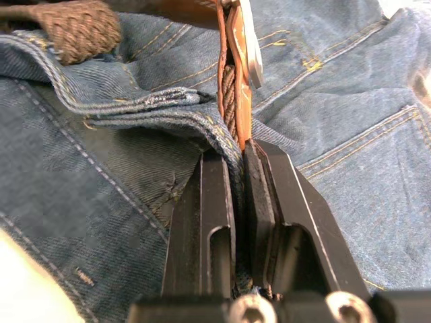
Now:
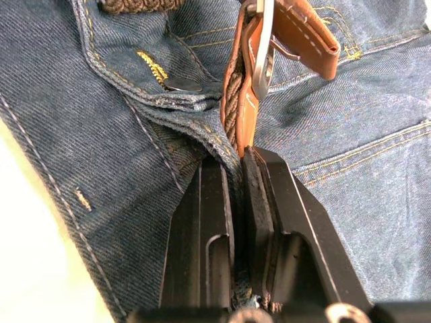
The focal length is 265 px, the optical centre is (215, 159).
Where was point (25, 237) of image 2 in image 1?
out of view
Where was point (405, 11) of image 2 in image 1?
[357, 12]
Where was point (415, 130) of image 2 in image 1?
[396, 118]
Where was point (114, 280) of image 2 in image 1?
out of view
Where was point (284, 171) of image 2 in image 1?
on the gripper
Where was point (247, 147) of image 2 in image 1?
on the gripper
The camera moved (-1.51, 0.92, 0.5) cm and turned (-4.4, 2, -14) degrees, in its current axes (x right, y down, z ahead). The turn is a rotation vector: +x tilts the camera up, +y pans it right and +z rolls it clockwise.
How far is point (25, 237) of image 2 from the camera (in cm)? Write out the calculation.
In image 1: out of view, so can't triangulate
Depth ≈ 8.6 cm
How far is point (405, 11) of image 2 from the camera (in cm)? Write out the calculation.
In image 1: (357, 12)
Lens distortion: small
Without the rotation = (357, 12) rotated by (4.4, -2, 14) degrees = (385, 27)
Parallax in x = 385 - 405 = -20 px
Pixels from centre = 385 - 215 = 170 px
Depth = (focal length * move right - pixels from centre * move ahead) / parallax = (265 * (-1.51) - 170 * 0.5) / (-20) = (-400.15 - 85) / (-20) = -485.15 / (-20) = 24.3 cm
